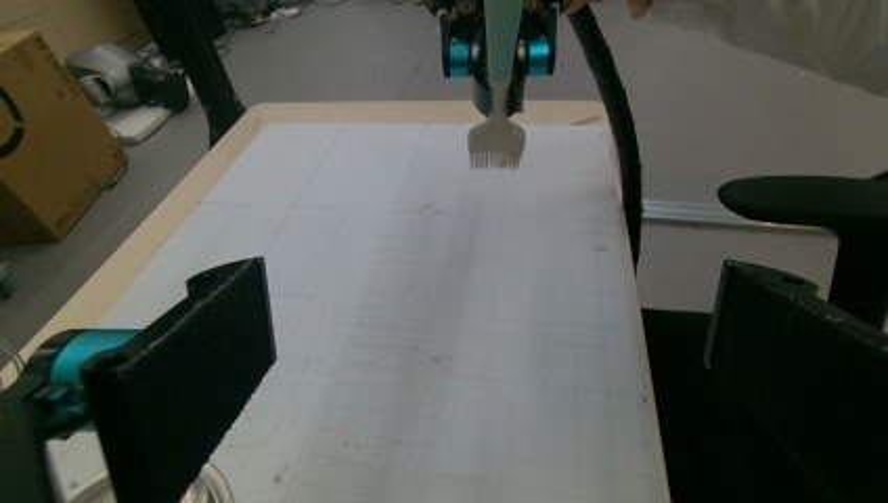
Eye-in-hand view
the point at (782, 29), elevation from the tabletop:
0.199 meters
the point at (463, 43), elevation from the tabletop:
0.247 meters
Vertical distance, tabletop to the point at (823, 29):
0.197 meters
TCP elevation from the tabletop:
0.244 meters
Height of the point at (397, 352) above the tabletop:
0.000 meters
